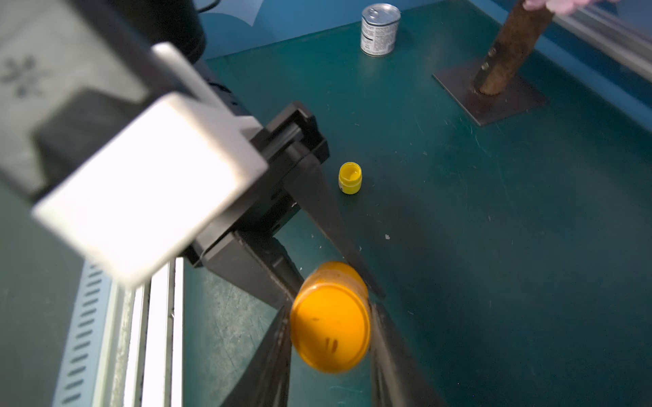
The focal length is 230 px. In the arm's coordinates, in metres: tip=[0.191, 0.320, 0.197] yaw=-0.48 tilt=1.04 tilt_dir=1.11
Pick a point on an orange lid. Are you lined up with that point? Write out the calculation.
Orange lid: at (332, 319)
Going straight down, the gripper lands at: (327, 321)
Error right in the picture ≈ 0.001 m
Error up in the picture ≈ 0.000 m
Picture right, in the arm's axes = (cos(yaw), sin(yaw)) = (cos(-0.48), sin(-0.48)) = (0.887, -0.462)
Picture up, in the arm's axes = (-sin(yaw), cos(yaw)) = (0.462, 0.887)
Move = error right × picture right + error up × picture up = 0.001 × (0.887, -0.462) + 0.000 × (0.462, 0.887) = (0.001, 0.000) m
Target = tip + move = (0.191, 0.320) + (0.001, 0.000) = (0.192, 0.320) m
Distance to move = √(0.001² + 0.000²) = 0.001 m
Lined up (within 0.02 m)? 0.001 < 0.02, so yes
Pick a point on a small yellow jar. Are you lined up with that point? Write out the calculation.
Small yellow jar: at (349, 177)
Going straight down, the gripper lands at: (327, 321)
Error right in the picture ≈ 0.024 m
Error up in the picture ≈ 0.181 m
Picture right, in the arm's axes = (cos(yaw), sin(yaw)) = (cos(-0.48), sin(-0.48)) = (0.887, -0.462)
Picture up, in the arm's axes = (-sin(yaw), cos(yaw)) = (0.462, 0.887)
Move = error right × picture right + error up × picture up = 0.024 × (0.887, -0.462) + 0.181 × (0.462, 0.887) = (0.105, 0.149) m
Target = tip + move = (0.191, 0.320) + (0.105, 0.149) = (0.296, 0.469) m
Distance to move = √(0.105² + 0.149²) = 0.182 m
Lined up (within 0.02 m)? 0.182 ≥ 0.02, so no
